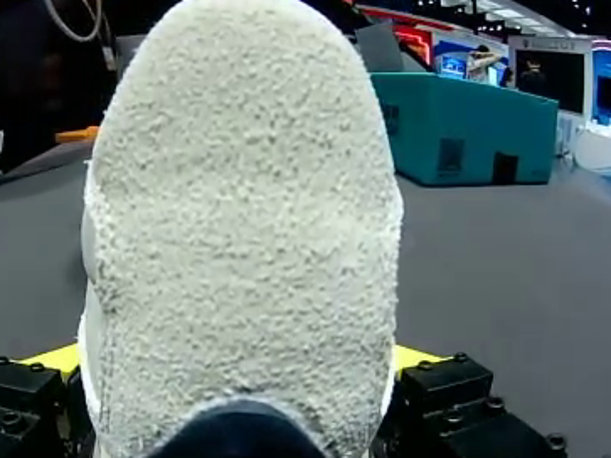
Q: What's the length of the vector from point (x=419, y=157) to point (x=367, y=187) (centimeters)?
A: Approx. 41.6 centimeters
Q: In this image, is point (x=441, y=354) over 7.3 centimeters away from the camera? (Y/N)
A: Y
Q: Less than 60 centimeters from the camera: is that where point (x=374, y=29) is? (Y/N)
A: N
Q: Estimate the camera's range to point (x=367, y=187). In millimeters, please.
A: Approx. 64 millimeters
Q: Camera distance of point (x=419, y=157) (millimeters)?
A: Approx. 446 millimeters
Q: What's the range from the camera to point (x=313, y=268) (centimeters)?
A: Approx. 5.9 centimeters
